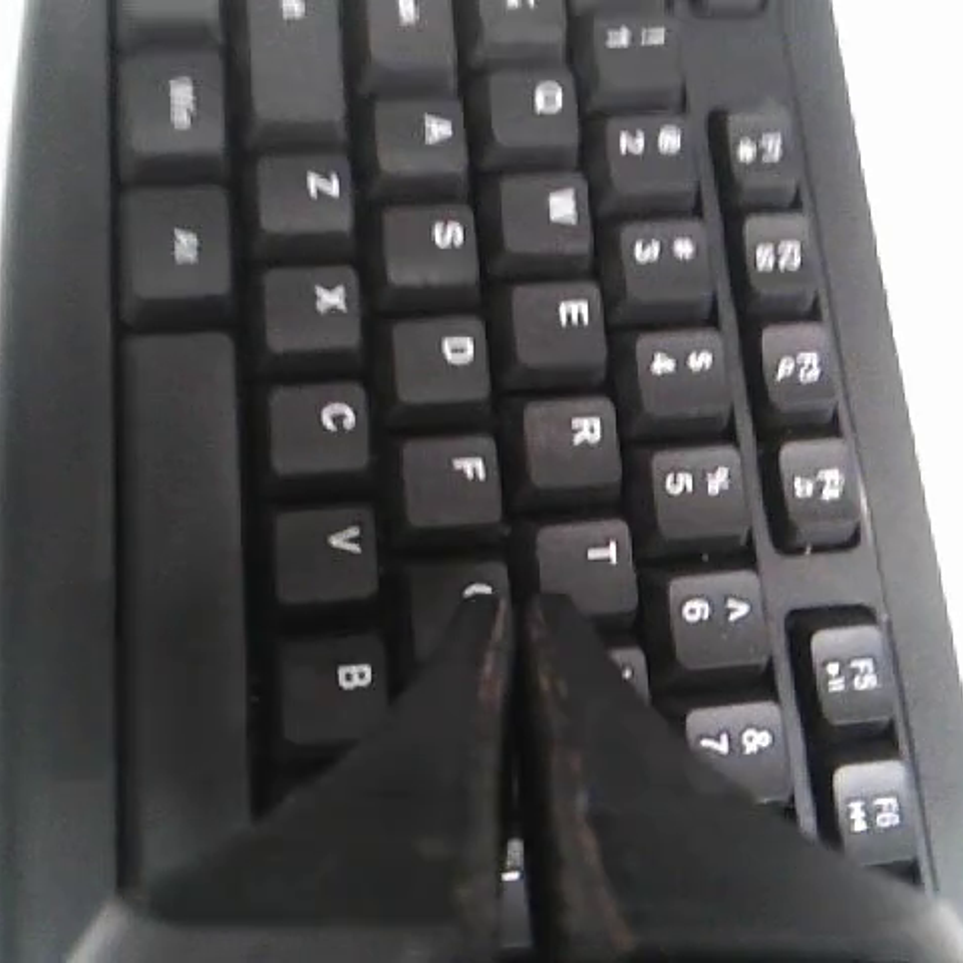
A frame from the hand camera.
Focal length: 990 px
Relative to the hand, does the keyboard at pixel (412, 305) fall on the left or right? Left.
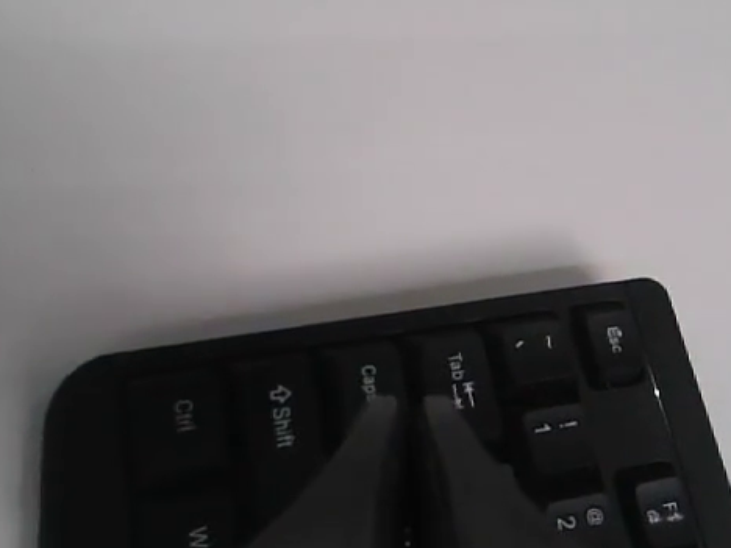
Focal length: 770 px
Relative to the hand, does the keyboard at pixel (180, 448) fall on the left or right? Left.
